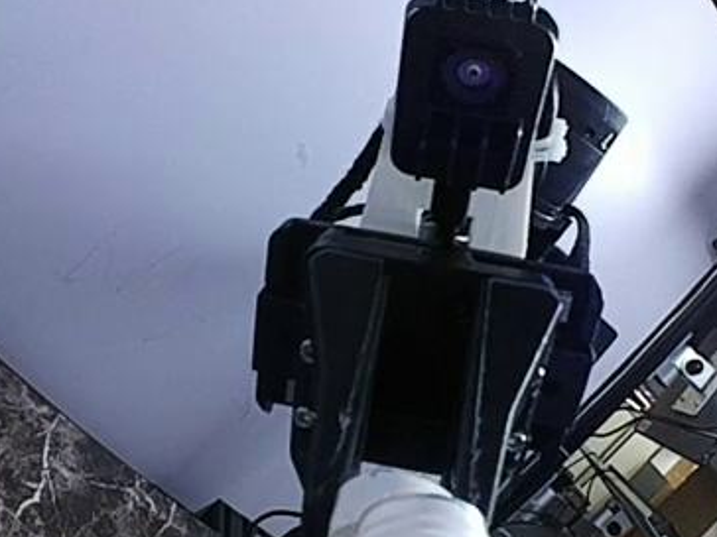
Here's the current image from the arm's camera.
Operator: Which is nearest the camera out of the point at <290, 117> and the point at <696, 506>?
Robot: point at <290, 117>
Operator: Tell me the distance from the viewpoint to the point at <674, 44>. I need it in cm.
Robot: 77.5
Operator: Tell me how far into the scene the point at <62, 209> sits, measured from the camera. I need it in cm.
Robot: 71.7
